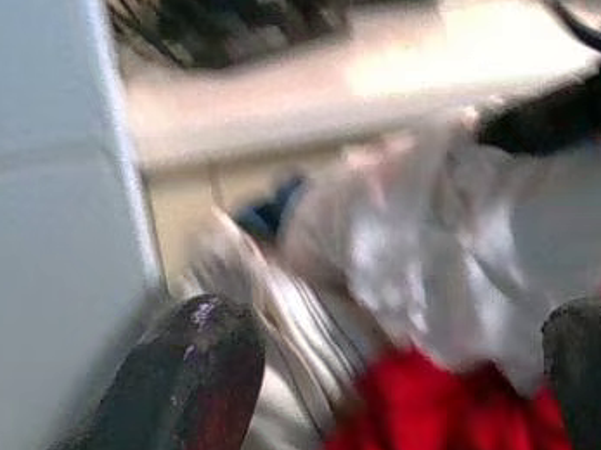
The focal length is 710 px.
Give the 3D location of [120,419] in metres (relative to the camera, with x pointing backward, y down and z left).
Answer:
(-0.068, 0.019, 0.017)

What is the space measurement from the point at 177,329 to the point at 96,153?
0.780ft

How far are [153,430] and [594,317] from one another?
0.057 m

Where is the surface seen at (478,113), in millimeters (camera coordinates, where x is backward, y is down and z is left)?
(-363, -58, -93)

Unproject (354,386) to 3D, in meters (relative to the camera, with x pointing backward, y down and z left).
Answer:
(-0.330, 0.077, -0.026)

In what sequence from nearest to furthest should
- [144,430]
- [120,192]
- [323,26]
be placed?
[144,430] < [120,192] < [323,26]

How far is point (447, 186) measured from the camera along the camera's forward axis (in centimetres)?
35.9

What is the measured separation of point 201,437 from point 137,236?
270mm

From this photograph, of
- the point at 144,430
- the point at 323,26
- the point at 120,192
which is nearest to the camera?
the point at 144,430

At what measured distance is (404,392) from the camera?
31.8cm

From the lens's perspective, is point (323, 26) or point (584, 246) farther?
point (323, 26)

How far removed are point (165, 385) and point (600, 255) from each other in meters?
0.296

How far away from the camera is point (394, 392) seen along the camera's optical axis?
31.8 centimetres

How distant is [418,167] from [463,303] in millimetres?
79

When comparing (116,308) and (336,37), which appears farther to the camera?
(336,37)

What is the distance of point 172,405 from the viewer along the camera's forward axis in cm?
6.8

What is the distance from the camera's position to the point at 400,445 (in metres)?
0.299

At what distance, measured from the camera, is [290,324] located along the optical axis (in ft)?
1.101

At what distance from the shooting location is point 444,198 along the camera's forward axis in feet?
1.178

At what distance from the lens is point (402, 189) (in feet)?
1.218

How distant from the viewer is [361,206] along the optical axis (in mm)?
378

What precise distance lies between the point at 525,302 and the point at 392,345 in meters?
0.069
